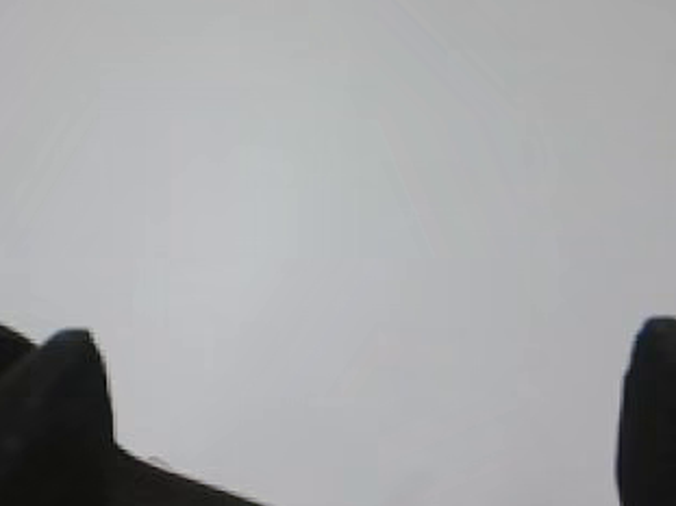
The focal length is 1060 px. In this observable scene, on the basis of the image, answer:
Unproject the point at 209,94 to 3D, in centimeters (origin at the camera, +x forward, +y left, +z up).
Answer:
(36.5, 4.4, 5.4)

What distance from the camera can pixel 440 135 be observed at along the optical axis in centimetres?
35.5

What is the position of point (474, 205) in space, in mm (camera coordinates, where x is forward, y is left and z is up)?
(345, -45, 16)

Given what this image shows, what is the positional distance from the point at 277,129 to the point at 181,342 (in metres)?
0.08

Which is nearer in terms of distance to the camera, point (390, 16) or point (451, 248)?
point (451, 248)

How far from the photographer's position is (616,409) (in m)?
0.32

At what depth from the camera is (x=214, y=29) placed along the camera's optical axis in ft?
1.23

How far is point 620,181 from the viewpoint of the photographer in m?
0.35

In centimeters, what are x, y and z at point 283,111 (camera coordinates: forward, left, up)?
(36.1, 1.9, 4.8)

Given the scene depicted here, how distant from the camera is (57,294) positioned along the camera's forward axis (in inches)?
13.39

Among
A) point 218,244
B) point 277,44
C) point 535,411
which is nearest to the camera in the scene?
point 535,411

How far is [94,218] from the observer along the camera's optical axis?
349 mm

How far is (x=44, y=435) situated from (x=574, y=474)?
23.7cm

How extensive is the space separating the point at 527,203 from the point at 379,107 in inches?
2.37

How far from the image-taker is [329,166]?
35.3cm

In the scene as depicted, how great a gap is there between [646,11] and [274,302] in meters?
0.17

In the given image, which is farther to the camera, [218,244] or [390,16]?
[390,16]

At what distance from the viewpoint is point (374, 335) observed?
0.33 metres

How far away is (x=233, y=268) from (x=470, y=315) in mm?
76

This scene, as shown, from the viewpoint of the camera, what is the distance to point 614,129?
0.35 m

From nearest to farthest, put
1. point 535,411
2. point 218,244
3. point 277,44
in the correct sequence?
1. point 535,411
2. point 218,244
3. point 277,44

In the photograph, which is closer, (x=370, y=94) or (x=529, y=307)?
(x=529, y=307)

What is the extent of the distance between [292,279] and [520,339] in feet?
0.24
